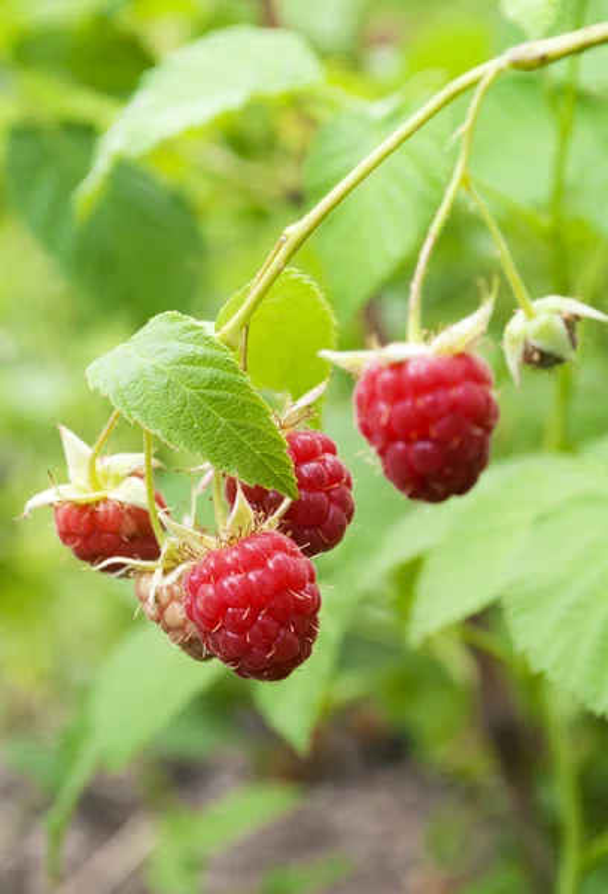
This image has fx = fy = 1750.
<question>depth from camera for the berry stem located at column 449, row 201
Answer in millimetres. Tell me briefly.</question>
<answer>233mm from the camera.</answer>
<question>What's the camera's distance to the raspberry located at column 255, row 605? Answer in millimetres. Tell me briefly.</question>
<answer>Approximately 231mm.</answer>
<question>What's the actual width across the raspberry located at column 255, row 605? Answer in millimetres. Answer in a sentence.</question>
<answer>I'd say 19mm.</answer>
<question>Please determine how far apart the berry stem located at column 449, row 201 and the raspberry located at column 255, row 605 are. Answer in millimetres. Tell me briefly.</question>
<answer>About 60mm.</answer>
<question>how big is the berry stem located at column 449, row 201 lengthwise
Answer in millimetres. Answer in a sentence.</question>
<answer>I make the berry stem located at column 449, row 201 about 40mm.</answer>
